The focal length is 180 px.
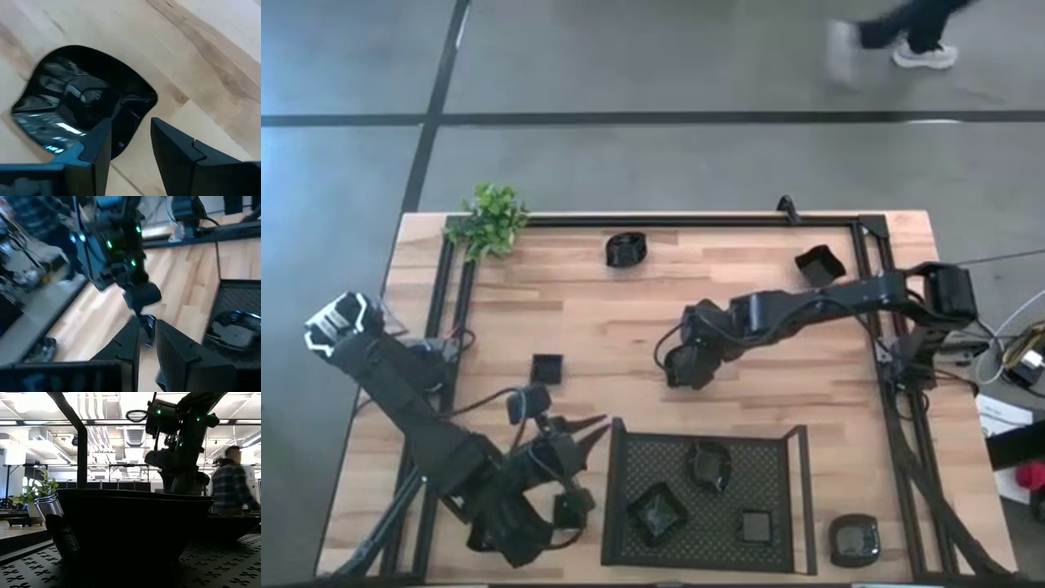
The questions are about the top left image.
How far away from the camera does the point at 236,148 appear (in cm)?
14.7

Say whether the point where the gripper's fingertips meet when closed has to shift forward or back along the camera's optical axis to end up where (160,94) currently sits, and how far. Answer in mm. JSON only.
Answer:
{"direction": "forward", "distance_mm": 39}

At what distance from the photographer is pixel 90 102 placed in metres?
0.15

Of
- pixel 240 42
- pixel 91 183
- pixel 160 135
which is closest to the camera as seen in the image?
pixel 91 183

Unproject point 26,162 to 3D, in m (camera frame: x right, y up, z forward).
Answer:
(-0.096, -0.059, 0.156)

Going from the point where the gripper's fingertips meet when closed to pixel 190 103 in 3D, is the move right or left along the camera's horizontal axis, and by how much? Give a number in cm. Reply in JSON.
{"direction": "right", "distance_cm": 4.5}

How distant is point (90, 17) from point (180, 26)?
7.6 centimetres

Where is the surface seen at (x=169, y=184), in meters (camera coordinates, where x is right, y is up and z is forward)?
(0.018, -0.040, 0.084)

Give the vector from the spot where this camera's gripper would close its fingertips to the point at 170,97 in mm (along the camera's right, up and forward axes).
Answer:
(30, 19, 38)

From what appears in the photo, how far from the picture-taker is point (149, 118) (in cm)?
15.0

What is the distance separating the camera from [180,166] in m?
0.07

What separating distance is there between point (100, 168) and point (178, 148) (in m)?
0.03

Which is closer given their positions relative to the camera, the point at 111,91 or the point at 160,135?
the point at 160,135

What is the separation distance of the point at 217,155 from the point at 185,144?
12 mm

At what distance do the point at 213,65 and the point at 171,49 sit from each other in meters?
0.04

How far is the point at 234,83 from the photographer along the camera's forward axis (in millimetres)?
145

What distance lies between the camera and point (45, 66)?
0.492 ft

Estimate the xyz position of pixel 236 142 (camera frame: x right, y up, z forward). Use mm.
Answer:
(85, -36, 147)

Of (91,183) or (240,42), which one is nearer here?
(91,183)

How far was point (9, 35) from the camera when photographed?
0.499ft

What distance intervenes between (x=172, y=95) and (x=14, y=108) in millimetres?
141

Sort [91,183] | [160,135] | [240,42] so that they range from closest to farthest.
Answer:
[91,183] < [160,135] < [240,42]

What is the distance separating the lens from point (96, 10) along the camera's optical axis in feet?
0.48

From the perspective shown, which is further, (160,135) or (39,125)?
(39,125)

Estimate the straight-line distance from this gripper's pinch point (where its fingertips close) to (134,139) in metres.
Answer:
0.04

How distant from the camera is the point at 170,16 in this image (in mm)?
145

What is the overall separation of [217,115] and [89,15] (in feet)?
0.44
